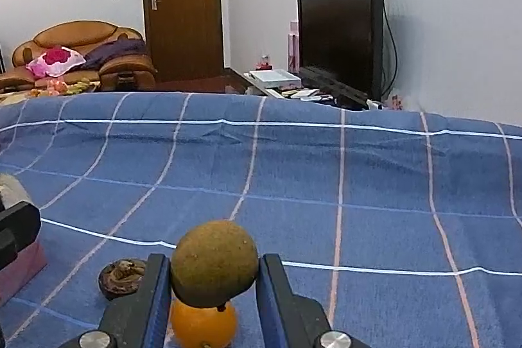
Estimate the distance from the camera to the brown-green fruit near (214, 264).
109 millimetres.
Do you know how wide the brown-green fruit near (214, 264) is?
25 millimetres.
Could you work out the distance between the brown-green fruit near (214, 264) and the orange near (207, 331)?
97 millimetres.
